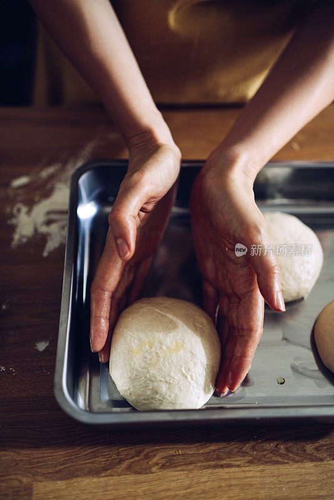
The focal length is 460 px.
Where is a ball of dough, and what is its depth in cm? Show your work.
Position in the image: (165, 354)
Edges: (147, 298), (181, 408)
Span in pixels = sqrt((181 - 147)^2 + (408 - 298)^2) = 115 px
Real span ≈ 9.0 cm
Distance from the camera = focal length * real span / span in pixels = 460 * 9.0 / 115 = 36.0 cm
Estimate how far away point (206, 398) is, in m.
0.357
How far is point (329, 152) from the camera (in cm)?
50.7
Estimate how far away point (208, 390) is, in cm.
35.8
